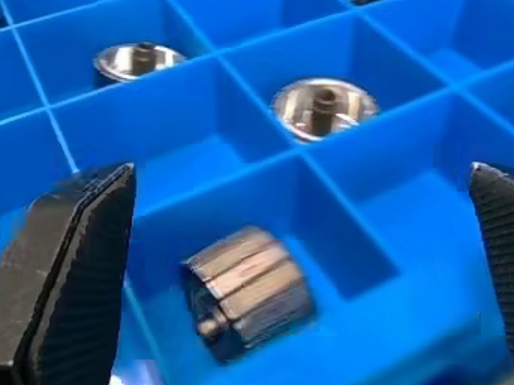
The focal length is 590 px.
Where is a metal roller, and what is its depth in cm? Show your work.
Location: (246, 288)
Edges: (193, 318), (295, 263)
Apparent size = √((295 - 193)² + (318 - 263)²) = 116 px
True size ≈ 2.9 cm
Depth = focal length × true size / apparent size = 590 × 2.9 / 116 = 14.8 cm
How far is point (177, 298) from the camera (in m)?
0.16
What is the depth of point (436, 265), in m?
0.11
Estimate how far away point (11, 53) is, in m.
0.21
